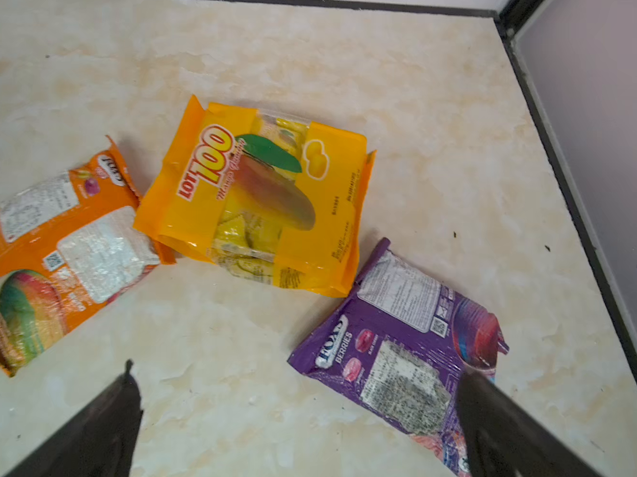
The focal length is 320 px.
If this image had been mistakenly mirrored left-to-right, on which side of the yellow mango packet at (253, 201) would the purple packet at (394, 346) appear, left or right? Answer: Left.
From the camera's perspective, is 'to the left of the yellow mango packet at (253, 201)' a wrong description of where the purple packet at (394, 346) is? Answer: Yes.
